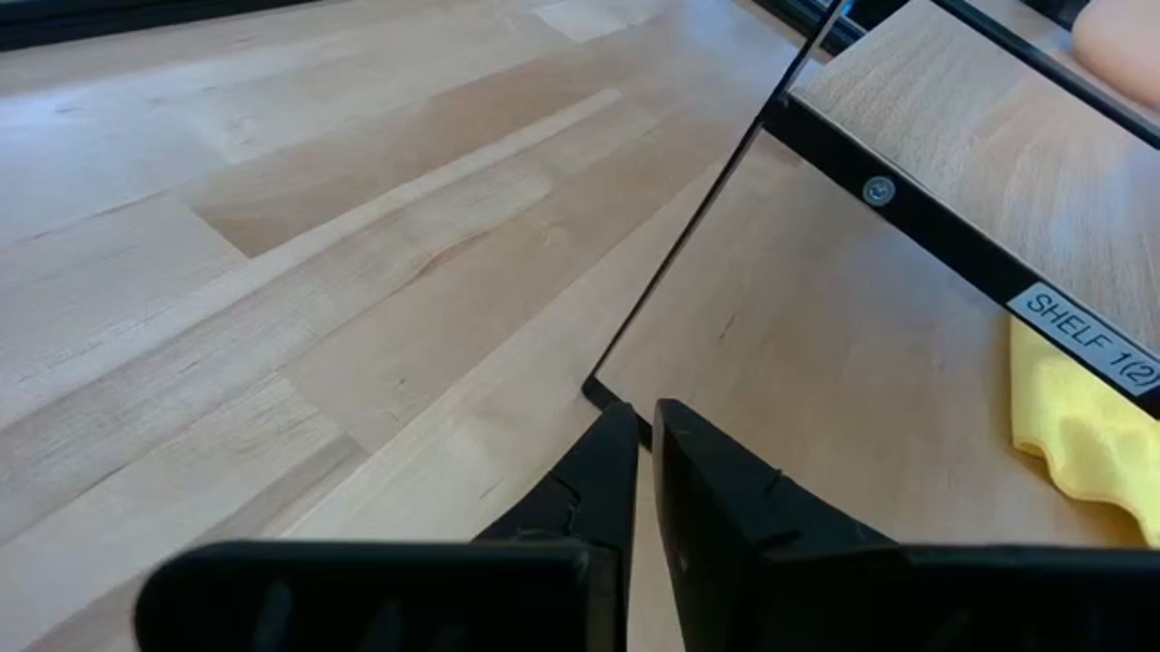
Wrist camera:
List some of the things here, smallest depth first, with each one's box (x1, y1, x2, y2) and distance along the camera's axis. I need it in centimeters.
1. black metal wooden shelf: [584, 0, 1160, 420], 13.5 cm
2. yellow cloth: [1011, 319, 1160, 547], 34.7 cm

